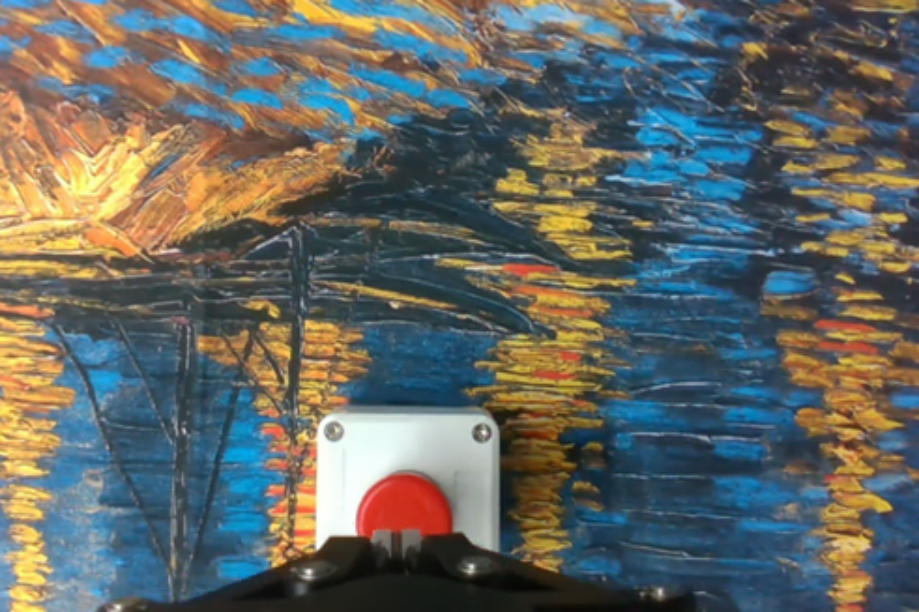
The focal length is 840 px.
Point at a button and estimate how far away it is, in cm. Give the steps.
Pixel: (403, 504)
Opposite edges: (359, 505), (447, 502)
Size in pixels = √((447 - 359)² + (505 - 502)²) = 88 px
Physical size ≈ 2.9 cm
Distance = focal length · physical size / size in pixels = 840 · 2.9 / 88 = 27.7 cm
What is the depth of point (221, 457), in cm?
36.9
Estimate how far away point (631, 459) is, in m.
0.365
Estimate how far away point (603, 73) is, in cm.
36.7
